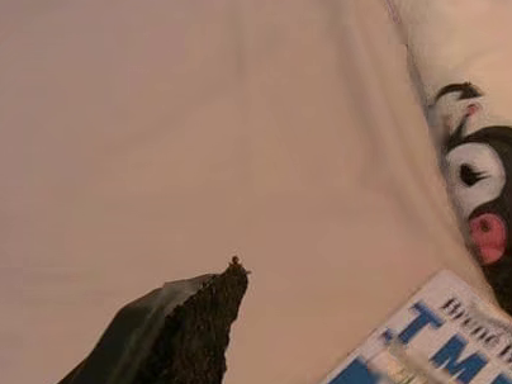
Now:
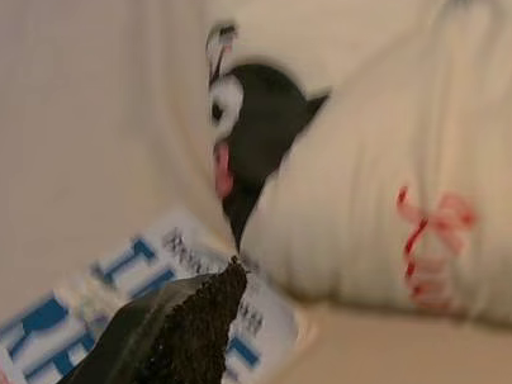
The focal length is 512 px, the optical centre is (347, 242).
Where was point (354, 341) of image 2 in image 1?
out of view
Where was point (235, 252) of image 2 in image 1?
out of view
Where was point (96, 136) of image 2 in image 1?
[339, 190]
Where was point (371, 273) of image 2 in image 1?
out of view
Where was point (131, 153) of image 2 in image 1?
[378, 210]
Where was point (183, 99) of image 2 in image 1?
[410, 153]
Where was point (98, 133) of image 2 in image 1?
[340, 187]
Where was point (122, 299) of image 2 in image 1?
[421, 364]
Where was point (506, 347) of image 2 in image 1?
out of view
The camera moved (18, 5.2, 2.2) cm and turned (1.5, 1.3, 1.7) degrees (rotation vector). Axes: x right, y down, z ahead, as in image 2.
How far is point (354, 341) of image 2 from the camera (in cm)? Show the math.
Same point in image 1: out of view, so can't triangulate
Estimated depth ≈ 30.3 cm
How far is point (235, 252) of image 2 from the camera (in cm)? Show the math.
Same point in image 1: out of view, so can't triangulate
Estimated depth ≈ 32.9 cm
